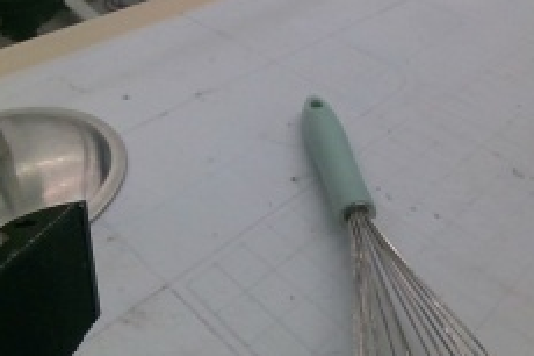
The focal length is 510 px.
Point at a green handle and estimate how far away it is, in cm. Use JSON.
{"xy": [323, 136], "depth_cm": 31.8}
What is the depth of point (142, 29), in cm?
46.3
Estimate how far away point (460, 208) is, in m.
0.303
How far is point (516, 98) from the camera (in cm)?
39.2
